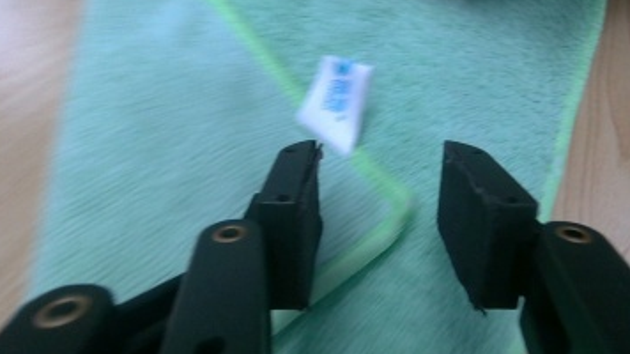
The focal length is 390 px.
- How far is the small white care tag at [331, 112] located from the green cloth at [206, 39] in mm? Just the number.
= 66
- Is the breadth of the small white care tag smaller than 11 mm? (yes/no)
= No.
